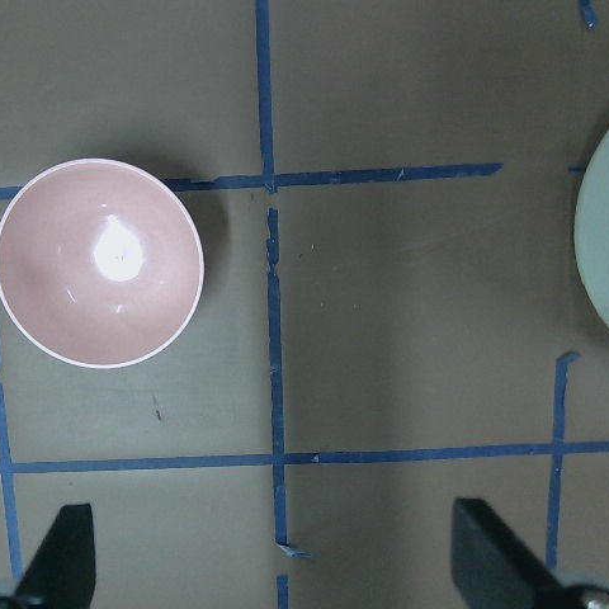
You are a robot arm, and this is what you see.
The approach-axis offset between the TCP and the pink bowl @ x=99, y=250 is 32.5 centimeters.
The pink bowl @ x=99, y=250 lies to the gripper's left.
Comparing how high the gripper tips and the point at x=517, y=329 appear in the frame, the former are lower.
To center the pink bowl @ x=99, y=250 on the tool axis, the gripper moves 11.3 centimeters left and 6.9 centimeters up.
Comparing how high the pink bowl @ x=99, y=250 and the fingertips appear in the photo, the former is higher.
